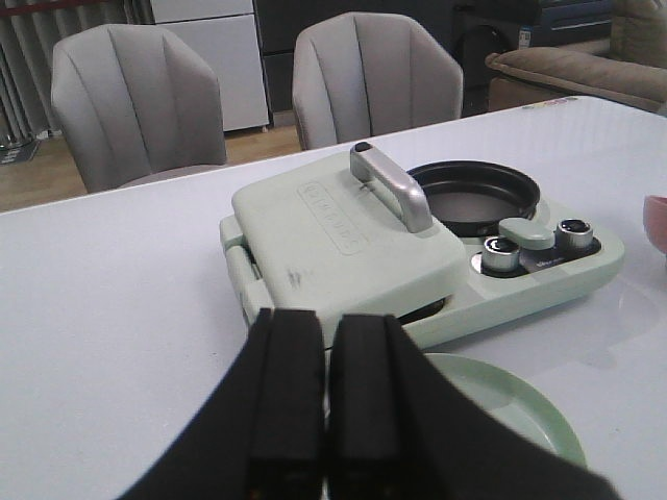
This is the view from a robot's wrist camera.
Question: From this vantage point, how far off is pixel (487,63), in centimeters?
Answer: That's 191.1 cm.

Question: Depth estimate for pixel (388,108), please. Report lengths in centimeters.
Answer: Estimated at 146.3 cm.

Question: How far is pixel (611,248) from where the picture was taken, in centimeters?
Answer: Roughly 49.6 cm.

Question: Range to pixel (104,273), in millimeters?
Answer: It's roughly 635 mm from the lens.

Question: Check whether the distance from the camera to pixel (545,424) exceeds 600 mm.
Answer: No.

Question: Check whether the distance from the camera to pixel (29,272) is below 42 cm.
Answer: No.

